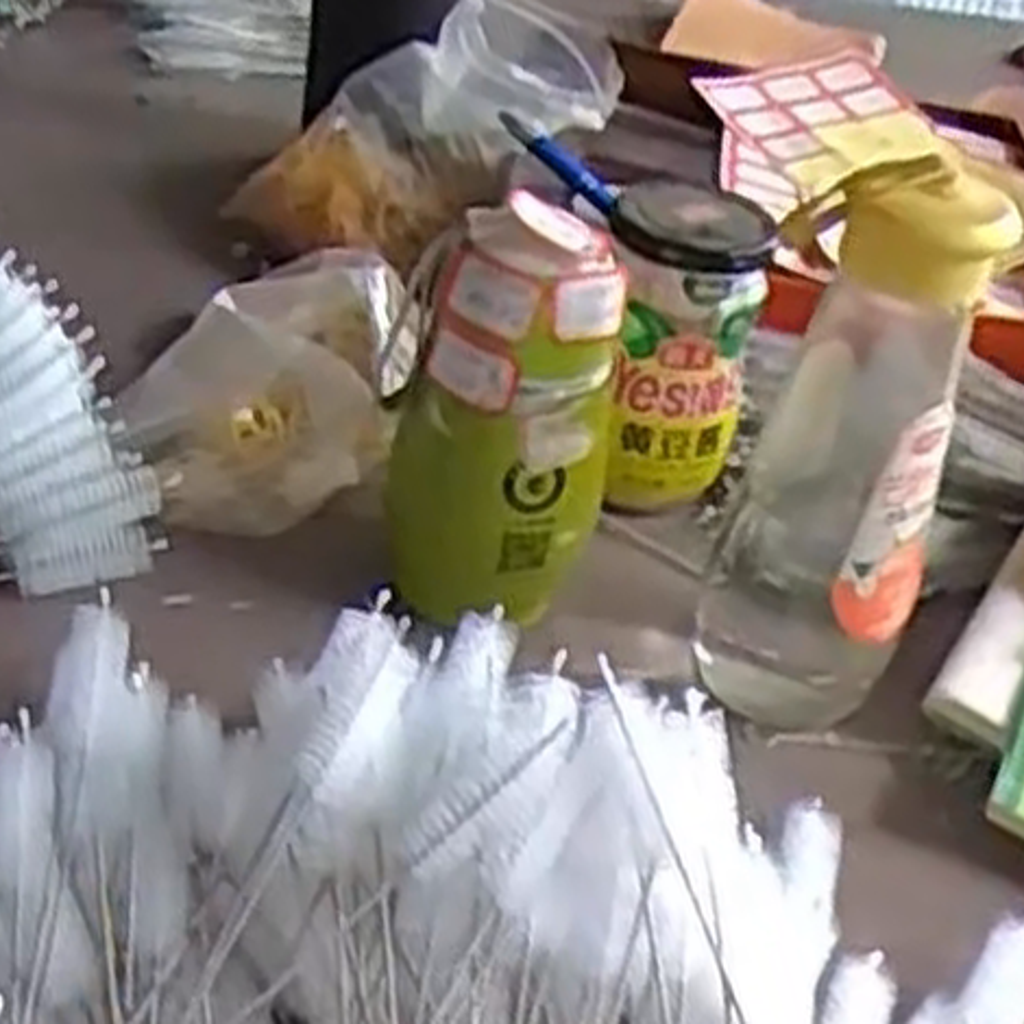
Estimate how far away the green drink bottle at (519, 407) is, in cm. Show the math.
Opposite edges: (514, 190), (461, 617)
Real size: about 15.4 cm
Size in pixels = sqrt((514 - 461)^2 + (617 - 190)^2) = 430 px
Focal length: about 1740 px
Depth = focal length * real size / size in pixels = 1740 * 15.4 / 430 = 62.3 cm
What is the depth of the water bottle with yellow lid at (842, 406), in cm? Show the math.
Opposite edges: (935, 142), (790, 730)
Real size: about 20.7 cm
Size in pixels = sqrt((935 - 790)^2 + (730 - 142)^2) = 606 px
Depth = focal length * real size / size in pixels = 1740 * 20.7 / 606 = 59.4 cm
